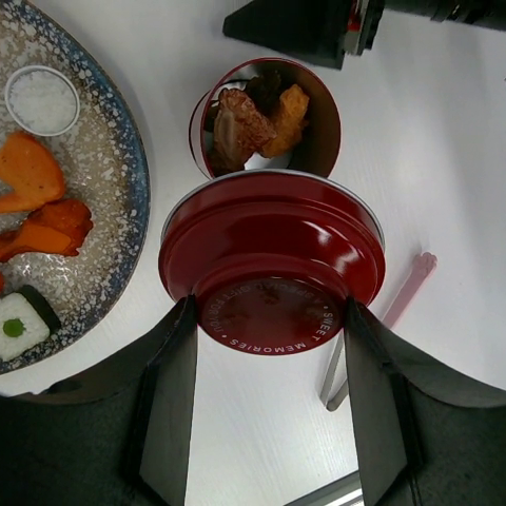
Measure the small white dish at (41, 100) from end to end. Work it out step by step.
True size ≈ 4.3 cm
Endpoints: (42, 65), (42, 136)
Apparent size = 136 - 65 = 71 px
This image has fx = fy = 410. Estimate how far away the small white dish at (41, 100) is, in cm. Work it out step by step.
Distance = focal length × true size / apparent size = 410 × 4.3 / 71 = 24.8 cm
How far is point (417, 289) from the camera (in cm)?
38.5
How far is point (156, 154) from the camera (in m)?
0.314
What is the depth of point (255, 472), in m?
0.418
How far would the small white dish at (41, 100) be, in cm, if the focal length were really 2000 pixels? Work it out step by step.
Distance = focal length × true size / apparent size = 2000 × 4.3 / 71 = 121.1 cm
